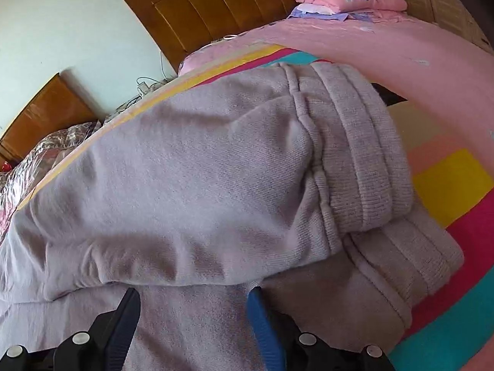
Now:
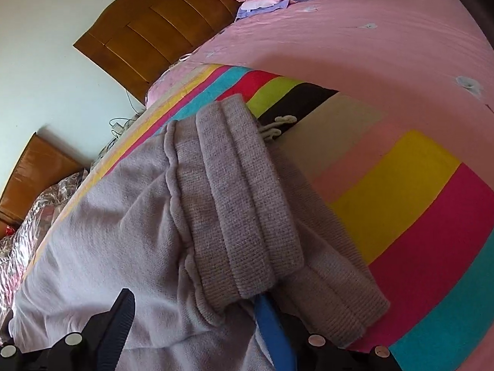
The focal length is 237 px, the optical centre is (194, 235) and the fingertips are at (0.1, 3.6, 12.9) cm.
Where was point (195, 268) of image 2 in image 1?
[327, 185]
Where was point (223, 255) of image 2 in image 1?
[353, 180]
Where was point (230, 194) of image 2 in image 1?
[362, 130]
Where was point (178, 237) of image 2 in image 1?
[312, 150]
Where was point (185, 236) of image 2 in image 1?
[318, 153]
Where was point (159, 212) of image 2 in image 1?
[286, 125]
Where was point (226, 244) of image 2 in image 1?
[356, 171]
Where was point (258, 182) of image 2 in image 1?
[383, 129]
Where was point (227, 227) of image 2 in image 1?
[359, 156]
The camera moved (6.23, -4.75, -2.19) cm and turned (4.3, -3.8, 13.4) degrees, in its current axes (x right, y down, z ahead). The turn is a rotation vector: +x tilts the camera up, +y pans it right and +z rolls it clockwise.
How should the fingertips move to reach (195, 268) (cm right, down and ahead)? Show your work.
In image 1: (327, 185)
Lens distortion: too large to triangulate
Depth by eye: about 11.5 cm
Right of the camera = (x - centre x) * depth / focal length = (195 - 194) * 11.5 / 237 = 0.0 cm
Down from the camera = (y - centre y) * depth / focal length = (268 - 235) * 11.5 / 237 = 1.6 cm
From the fingertips = (right, down, depth) - fingertips = (0.0, 1.6, 11.5) - (0.1, 3.6, 12.9) = (-0.1, -2.0, -1.4) cm
Between the fingers? no
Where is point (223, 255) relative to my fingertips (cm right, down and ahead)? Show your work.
In image 1: (353, 180)
Lens distortion: too large to triangulate
Depth by eye: about 11.2 cm
Right of the camera = (x - centre x) * depth / focal length = (223 - 194) * 11.2 / 237 = 1.4 cm
Down from the camera = (y - centre y) * depth / focal length = (255 - 235) * 11.2 / 237 = 0.9 cm
From the fingertips = (right, down, depth) - fingertips = (1.4, 0.9, 11.2) - (0.1, 3.6, 12.9) = (1.3, -2.7, -1.7) cm
Between the fingers? no
